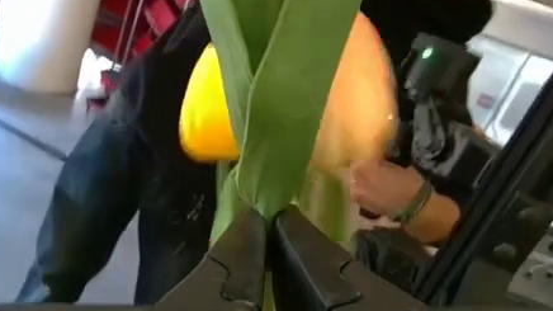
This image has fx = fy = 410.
Checking the surface at (114, 37) against the surface at (29, 0), the farther from the camera turns out to be the surface at (114, 37).
The depth of the surface at (15, 89) is 11.2 feet.
The range from the camera to the surface at (327, 302) is 0.2 feet.
The depth of the surface at (20, 211) is 6.6 feet.
The camera sees the surface at (41, 41) at a depth of 10.7 feet.
Relative to the camera, the surface at (124, 26) sits at a depth of 11.8 feet.
